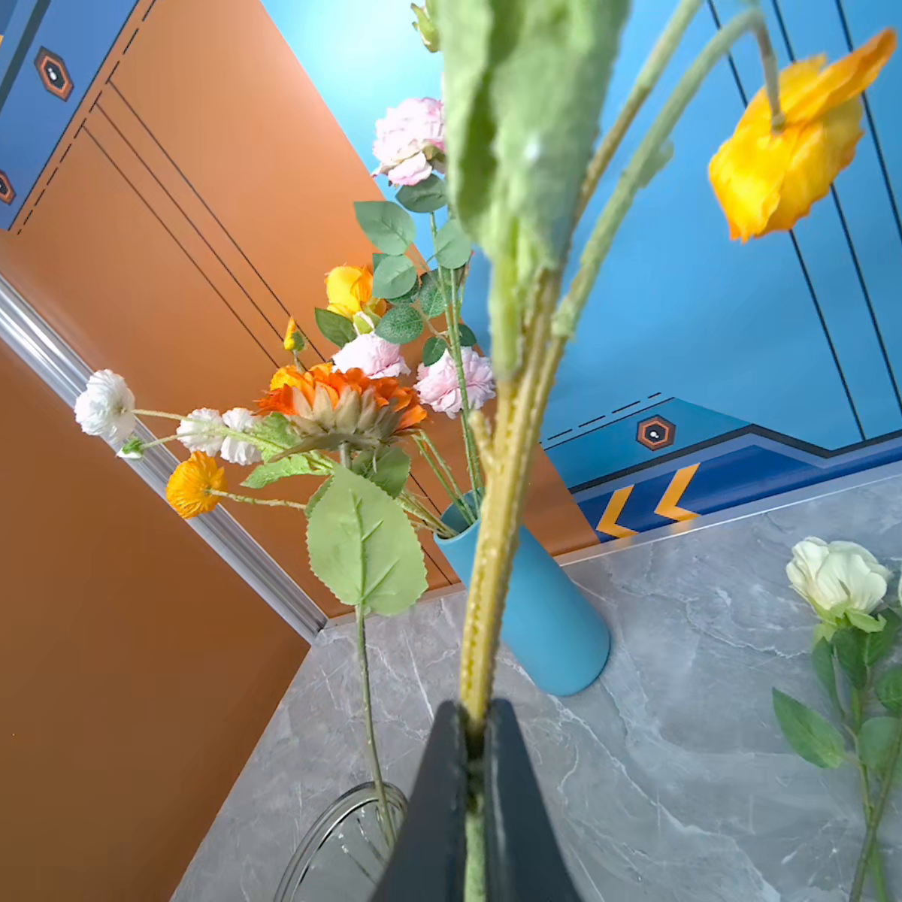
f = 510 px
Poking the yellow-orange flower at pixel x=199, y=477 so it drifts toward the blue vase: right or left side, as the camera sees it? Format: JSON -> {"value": "left"}
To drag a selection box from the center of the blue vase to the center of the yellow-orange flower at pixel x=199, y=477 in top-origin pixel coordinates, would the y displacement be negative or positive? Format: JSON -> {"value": "negative"}
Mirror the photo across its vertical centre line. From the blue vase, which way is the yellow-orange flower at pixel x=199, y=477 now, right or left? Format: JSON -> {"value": "right"}
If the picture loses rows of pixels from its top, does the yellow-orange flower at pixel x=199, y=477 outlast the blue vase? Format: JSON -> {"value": "no"}
